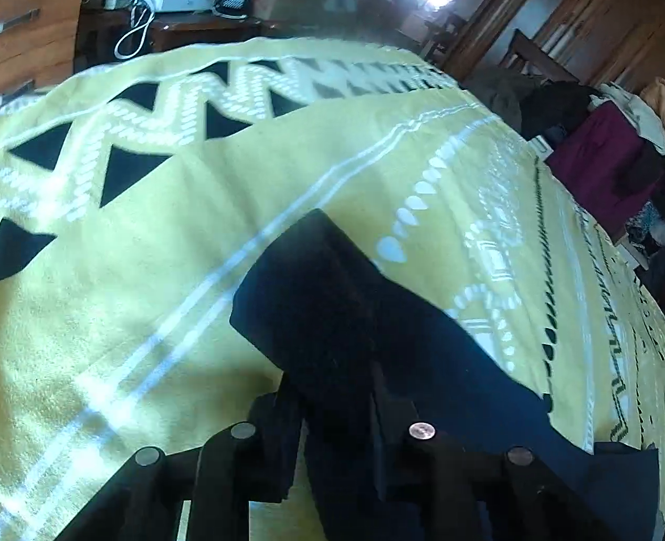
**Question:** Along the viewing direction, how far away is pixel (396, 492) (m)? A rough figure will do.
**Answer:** 0.06 m.

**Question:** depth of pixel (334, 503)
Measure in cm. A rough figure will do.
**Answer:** 10 cm.

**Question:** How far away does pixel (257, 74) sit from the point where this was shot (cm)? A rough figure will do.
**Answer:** 23 cm.

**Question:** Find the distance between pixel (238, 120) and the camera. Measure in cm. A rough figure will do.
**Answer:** 19 cm.

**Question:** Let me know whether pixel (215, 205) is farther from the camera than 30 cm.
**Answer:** Nope.

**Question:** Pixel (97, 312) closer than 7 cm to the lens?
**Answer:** Nope.

